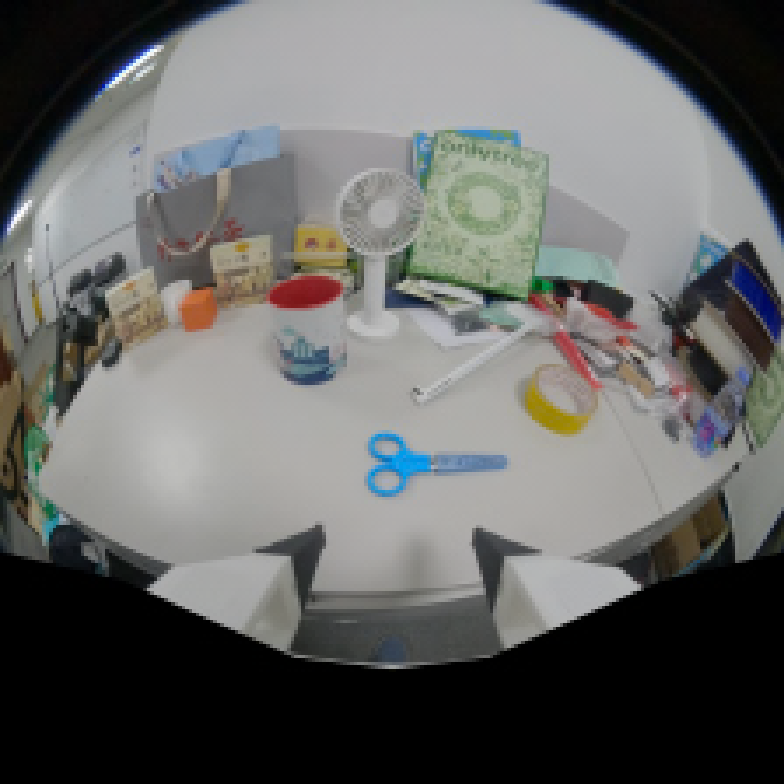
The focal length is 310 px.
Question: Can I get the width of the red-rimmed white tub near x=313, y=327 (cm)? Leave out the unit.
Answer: 6.6

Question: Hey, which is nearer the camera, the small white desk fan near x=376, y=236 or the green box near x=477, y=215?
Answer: small white desk fan

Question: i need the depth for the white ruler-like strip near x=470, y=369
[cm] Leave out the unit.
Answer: 33.8

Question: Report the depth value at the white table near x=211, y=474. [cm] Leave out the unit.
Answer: 23.8

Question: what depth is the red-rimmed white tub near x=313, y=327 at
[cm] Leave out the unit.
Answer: 27.7

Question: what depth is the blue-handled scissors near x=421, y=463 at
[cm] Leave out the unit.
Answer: 25.7

